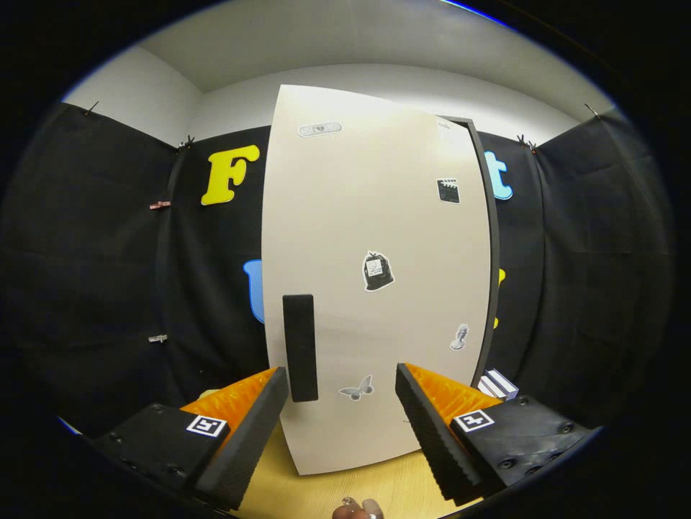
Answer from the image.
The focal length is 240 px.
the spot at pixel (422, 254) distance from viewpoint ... 30.9 centimeters
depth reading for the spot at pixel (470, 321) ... 33.8 centimeters
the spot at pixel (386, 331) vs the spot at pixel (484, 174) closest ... the spot at pixel (386, 331)
